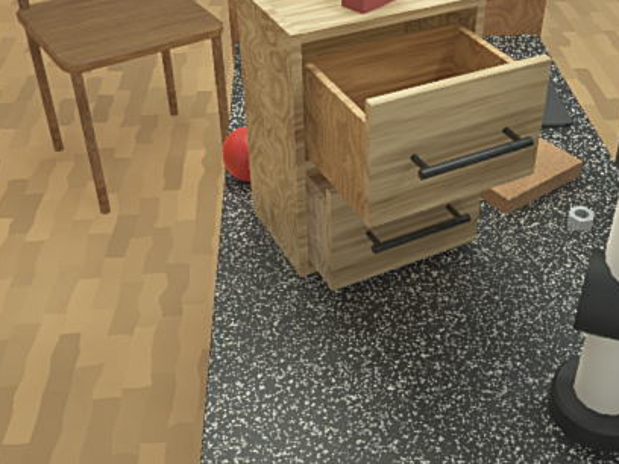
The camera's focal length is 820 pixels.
I'd like the distance from the camera to point x=164, y=228. Report lengths in centimetres. Round it. Just the number.
Answer:
223
I'd like the distance from the camera to point x=29, y=26. Report lengths in centimetres. Round it. Just the number.
Answer:
217
I'd like the distance from the camera to point x=580, y=381. Report lengths in centimetres. Round it. Just the number.
Answer:
82
I'd like the distance from the camera to point x=454, y=222. Report lengths in centimetres. Round it. Just the number.
Answer:
98
I'd like the distance from the camera to point x=320, y=164. Report lengths in centimetres. Round it. Just the number.
Answer:
92
